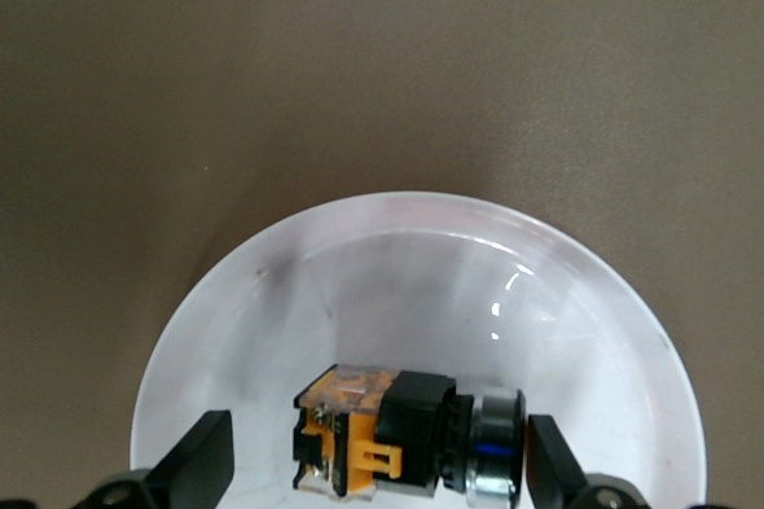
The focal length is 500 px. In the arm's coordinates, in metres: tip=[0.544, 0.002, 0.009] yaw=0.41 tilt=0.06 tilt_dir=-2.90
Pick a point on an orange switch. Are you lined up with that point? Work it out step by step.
Orange switch: at (412, 443)
Going straight down, the gripper lands at: (384, 426)
Error right in the picture ≈ 0.011 m
Error up in the picture ≈ 0.007 m (measured parallel to the ground, though from here the point appears below the landing spot)
Picture right, in the arm's axes = (cos(yaw), sin(yaw)) = (cos(0.41), sin(0.41)) = (0.917, 0.399)
Picture up, in the arm's axes = (-sin(yaw), cos(yaw)) = (-0.399, 0.917)
Move = error right × picture right + error up × picture up = 0.011 × (0.917, 0.399) + 0.007 × (-0.399, 0.917) = (0.007, 0.011) m
New position = tip + move = (0.544, 0.002) + (0.007, 0.011) = (0.551, 0.013) m
Length of the move = √(0.007² + 0.011²) = 0.013 m
Lined up (within 0.02 m)? 0.013 < 0.02, so yes
